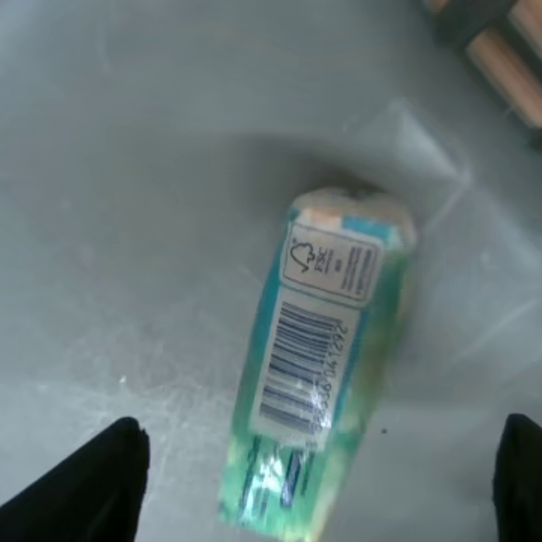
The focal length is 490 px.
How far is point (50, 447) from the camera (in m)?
0.166
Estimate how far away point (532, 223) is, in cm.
13.6
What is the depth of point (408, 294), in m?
0.146
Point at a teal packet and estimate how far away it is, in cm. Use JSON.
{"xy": [331, 300], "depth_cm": 9.7}
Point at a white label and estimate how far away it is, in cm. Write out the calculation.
Pixel: (312, 324)
Opposite edges: (284, 443), (320, 299)
Apparent span = sqrt((320 - 284)^2 + (443 - 299)^2) = 148 px
Physical span: about 3.1 cm
Depth = focal length * physical span / apparent span = 490 * 3.1 / 148 = 10.3 cm
